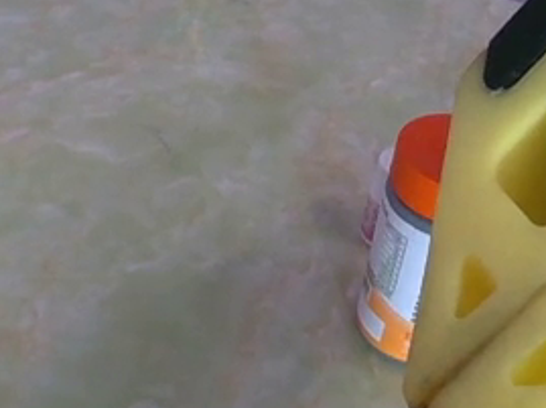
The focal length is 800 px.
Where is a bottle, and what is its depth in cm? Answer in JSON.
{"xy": [400, 242], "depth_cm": 32.9}
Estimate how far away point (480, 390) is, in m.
0.08
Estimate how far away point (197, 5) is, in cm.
59.8
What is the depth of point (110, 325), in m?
0.36
